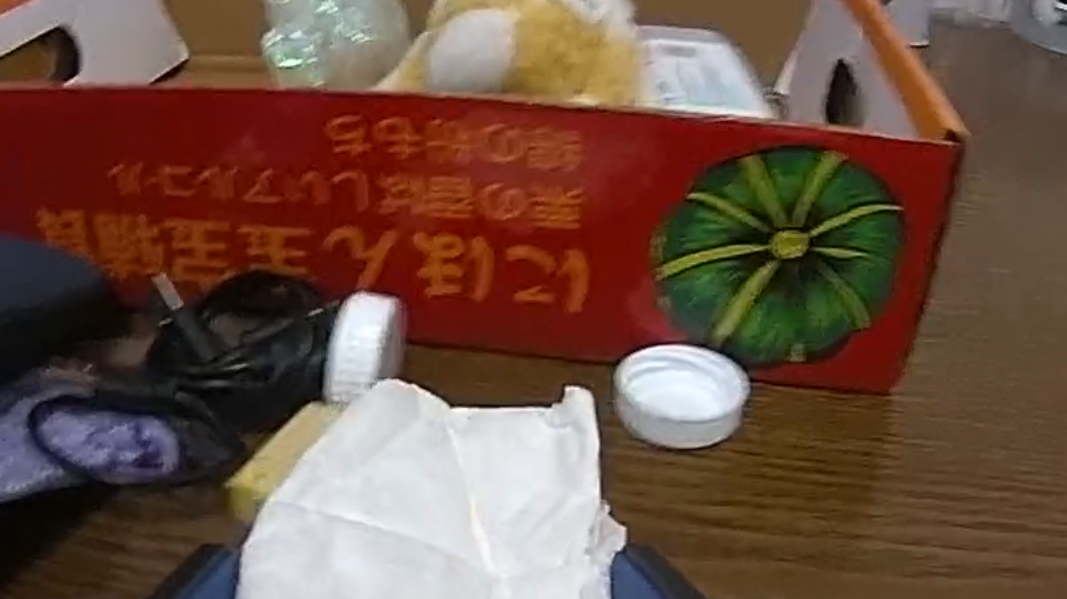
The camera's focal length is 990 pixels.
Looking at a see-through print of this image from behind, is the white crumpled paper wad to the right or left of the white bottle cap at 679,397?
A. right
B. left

A. right

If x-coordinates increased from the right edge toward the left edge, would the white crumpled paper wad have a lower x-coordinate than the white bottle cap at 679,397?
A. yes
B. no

B. no

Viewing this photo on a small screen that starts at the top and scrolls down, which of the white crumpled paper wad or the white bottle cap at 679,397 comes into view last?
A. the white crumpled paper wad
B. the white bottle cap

A. the white crumpled paper wad

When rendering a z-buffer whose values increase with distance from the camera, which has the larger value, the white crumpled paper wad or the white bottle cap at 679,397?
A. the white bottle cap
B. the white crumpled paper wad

A. the white bottle cap

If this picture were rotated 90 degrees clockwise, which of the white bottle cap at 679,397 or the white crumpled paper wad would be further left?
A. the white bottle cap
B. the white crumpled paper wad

B. the white crumpled paper wad

